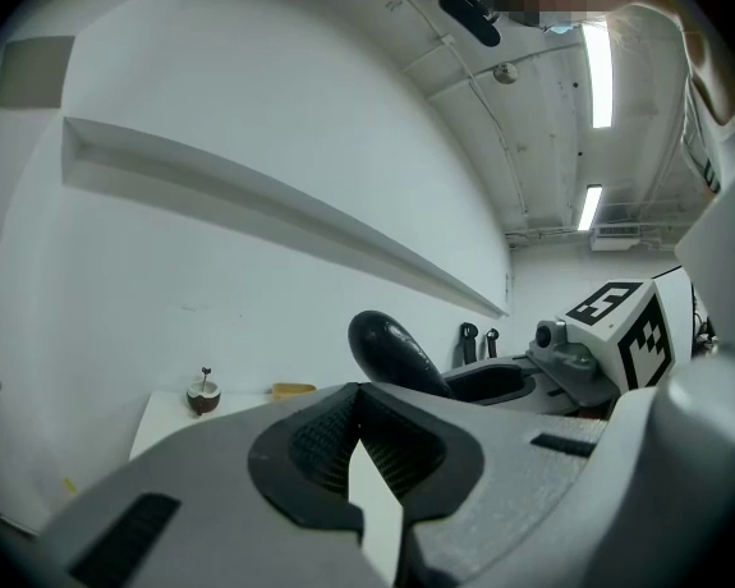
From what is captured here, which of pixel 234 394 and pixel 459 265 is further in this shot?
pixel 459 265

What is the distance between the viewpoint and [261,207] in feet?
2.12

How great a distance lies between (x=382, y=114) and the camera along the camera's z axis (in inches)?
35.63

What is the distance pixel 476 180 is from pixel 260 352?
2908mm

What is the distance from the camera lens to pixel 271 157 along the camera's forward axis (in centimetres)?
51.4

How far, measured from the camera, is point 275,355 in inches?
27.38

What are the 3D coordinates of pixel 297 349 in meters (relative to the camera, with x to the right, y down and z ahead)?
(-0.292, 0.235, 0.761)

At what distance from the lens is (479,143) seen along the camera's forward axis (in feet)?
5.76

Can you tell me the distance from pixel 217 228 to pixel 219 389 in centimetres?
53.7

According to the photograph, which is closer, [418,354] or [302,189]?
[418,354]

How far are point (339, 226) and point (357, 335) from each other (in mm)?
817

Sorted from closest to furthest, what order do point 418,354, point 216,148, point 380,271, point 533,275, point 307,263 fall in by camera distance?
point 418,354, point 216,148, point 307,263, point 380,271, point 533,275

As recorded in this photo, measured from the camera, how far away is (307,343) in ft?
2.60

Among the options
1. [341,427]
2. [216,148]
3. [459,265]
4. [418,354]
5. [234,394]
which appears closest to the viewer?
[341,427]

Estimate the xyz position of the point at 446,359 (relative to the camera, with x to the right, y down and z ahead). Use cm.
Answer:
(77.6, 64.4, 177.8)

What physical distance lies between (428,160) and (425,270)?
845mm

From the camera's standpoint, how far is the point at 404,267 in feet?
4.16

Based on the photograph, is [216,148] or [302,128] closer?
[216,148]

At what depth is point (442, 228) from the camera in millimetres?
1350

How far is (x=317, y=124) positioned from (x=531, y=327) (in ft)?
16.31

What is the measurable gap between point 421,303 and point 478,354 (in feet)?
6.16

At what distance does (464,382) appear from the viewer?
0.523 feet

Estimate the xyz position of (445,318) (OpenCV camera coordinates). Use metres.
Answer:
(0.718, 0.231, 1.714)
